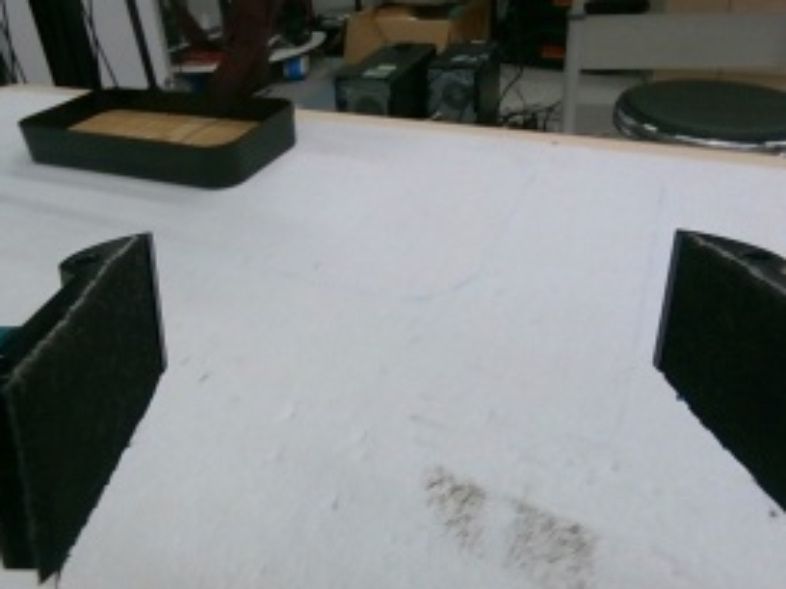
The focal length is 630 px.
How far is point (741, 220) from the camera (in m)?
0.315
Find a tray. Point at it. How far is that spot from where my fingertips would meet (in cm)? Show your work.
Where the fingertips would meet: pixel (393, 278), depth: about 11.2 cm
Tray: pixel (157, 148), depth: about 40.8 cm
Ahead = object depth - fingertip depth = 40.8 - 11.2 = 29.6 cm
Right of the fingertips: about -13.0 cm
Down from the fingertips: about -6.7 cm
Distance = sqrt(ahead^2 + right^2 + down^2) = sqrt(29.6^2 + (-13.0)^2 + (-6.7)^2) = 33.0 cm
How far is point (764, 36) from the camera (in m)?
1.630
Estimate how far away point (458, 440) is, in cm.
20.9
